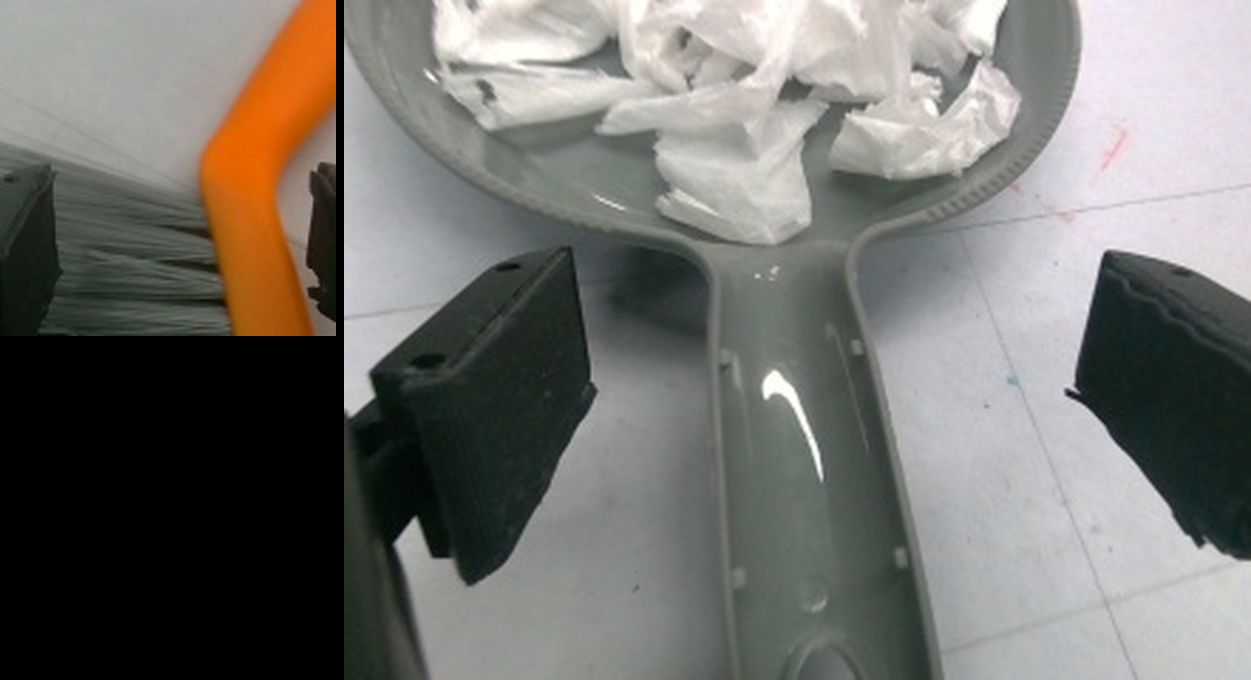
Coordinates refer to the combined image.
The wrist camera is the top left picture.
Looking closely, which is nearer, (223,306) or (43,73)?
(223,306)

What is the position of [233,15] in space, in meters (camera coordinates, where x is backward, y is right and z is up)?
(-0.158, 0.020, 0.047)

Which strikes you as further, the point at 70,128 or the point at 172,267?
the point at 70,128

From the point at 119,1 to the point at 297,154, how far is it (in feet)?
0.253

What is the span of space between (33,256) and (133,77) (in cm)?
8.5

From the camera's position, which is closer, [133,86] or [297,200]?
[297,200]

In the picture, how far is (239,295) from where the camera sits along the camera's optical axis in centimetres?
10.0

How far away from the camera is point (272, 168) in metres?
0.116

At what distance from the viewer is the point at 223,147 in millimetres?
125

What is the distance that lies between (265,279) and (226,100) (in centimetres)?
6.2

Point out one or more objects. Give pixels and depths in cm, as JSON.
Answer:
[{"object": "bristles", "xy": [135, 279], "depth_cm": 11.1}, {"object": "orange handle", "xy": [295, 128], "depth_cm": 13.3}]

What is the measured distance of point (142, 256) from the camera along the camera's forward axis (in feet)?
0.374

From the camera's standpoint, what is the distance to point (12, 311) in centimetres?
6.9

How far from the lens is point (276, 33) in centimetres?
15.3

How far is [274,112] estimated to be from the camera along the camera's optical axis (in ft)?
0.434

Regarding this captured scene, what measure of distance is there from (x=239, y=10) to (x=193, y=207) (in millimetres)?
71

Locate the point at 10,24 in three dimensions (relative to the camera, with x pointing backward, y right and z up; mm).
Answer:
(-166, -53, 48)

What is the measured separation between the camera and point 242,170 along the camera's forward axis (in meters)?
0.115
